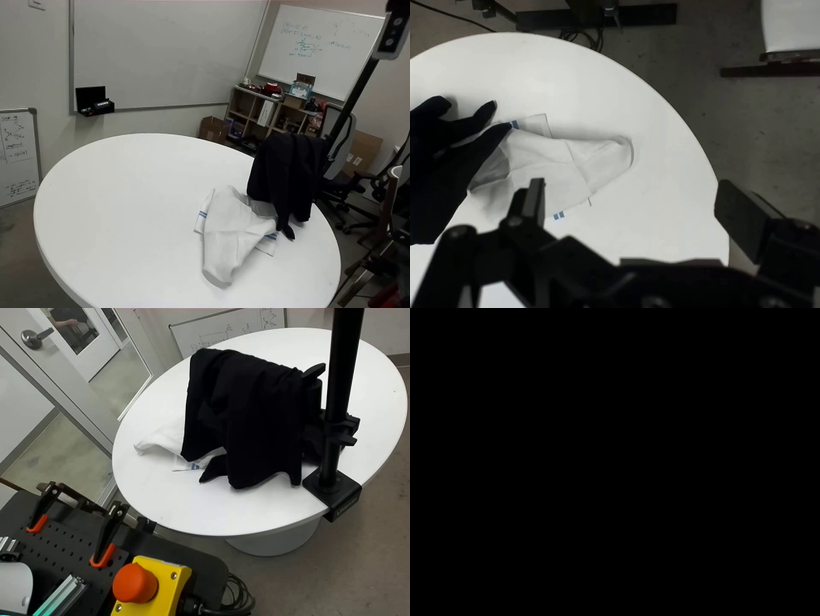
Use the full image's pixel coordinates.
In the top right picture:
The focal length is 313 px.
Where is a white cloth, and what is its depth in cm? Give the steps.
Pixel: (548, 171)
Edges: (550, 129), (551, 216)
Apparent span = √((551 − 550)² + (216 − 129)²) = 87 px
Physical span ≈ 18.3 cm
Distance = focal length × physical span ÷ apparent span = 313 × 18.3 ÷ 87 = 65.8 cm
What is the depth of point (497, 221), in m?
0.69
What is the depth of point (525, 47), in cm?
62.6
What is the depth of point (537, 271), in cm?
9.7
